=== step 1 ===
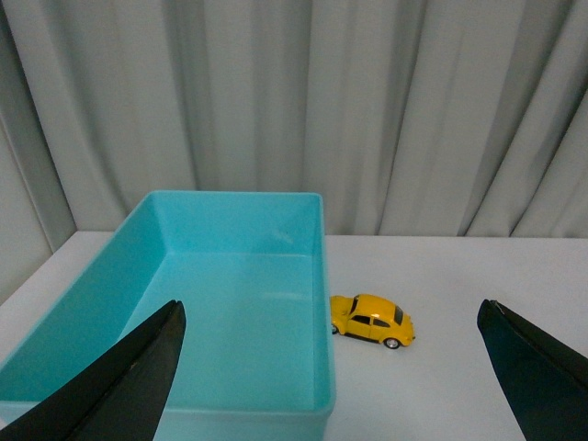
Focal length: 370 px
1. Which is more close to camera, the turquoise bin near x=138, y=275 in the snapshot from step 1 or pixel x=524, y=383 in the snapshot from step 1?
Pixel x=524, y=383 in the snapshot from step 1.
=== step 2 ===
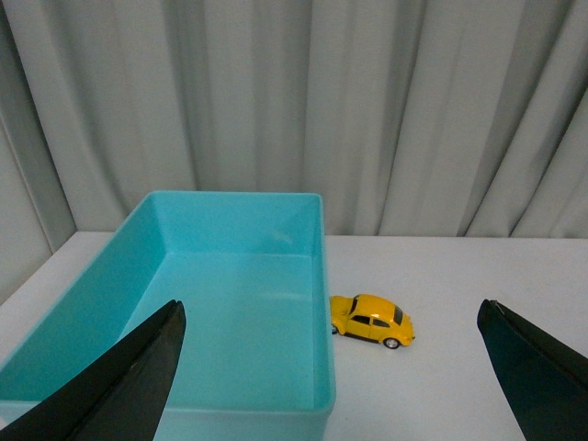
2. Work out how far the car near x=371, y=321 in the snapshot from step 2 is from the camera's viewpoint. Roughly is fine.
Approximately 40 centimetres.
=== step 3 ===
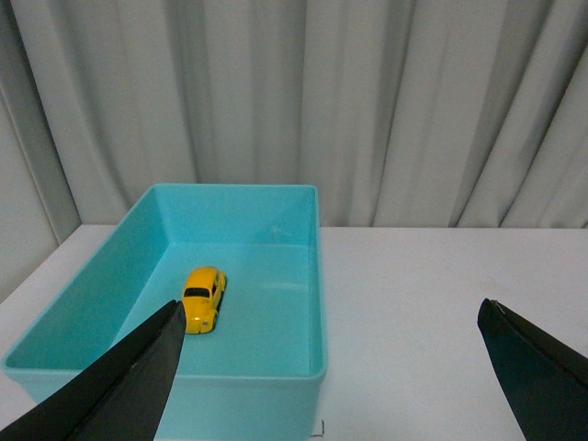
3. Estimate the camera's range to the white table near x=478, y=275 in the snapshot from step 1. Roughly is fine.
Approximately 53 centimetres.
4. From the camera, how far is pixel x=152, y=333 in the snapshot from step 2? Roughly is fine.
Approximately 8 centimetres.
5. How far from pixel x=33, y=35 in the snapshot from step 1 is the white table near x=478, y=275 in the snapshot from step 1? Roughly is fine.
Approximately 66 centimetres.
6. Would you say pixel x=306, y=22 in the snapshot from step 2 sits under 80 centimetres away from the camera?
Yes.
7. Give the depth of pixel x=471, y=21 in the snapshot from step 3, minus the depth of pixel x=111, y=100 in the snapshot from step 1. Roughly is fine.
-7 centimetres.
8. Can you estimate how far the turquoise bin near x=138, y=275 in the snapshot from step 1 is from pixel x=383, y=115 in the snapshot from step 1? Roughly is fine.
Approximately 38 centimetres.
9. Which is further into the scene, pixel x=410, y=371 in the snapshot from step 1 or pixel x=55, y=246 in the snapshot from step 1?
Pixel x=55, y=246 in the snapshot from step 1.
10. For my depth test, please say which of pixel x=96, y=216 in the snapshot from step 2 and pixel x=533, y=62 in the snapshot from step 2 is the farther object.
Pixel x=96, y=216 in the snapshot from step 2.
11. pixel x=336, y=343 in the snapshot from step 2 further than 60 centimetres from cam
No.
